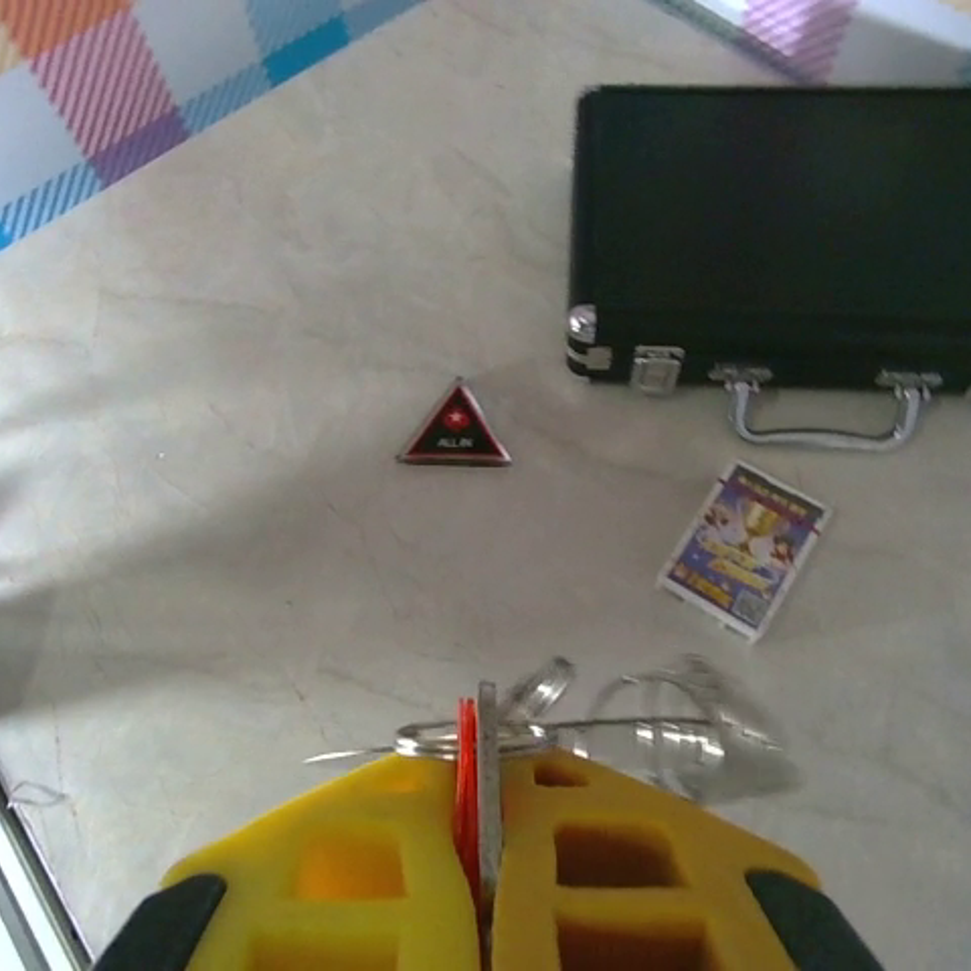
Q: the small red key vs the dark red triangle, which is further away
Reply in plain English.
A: Between the small red key and the dark red triangle, the greater distance from the camera belongs to the dark red triangle.
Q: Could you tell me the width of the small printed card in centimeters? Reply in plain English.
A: A gripper closing on the small printed card needs an opening of about 5.8 cm.
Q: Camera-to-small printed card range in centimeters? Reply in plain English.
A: In this image, the depth of the small printed card is roughly 43.0 cm.
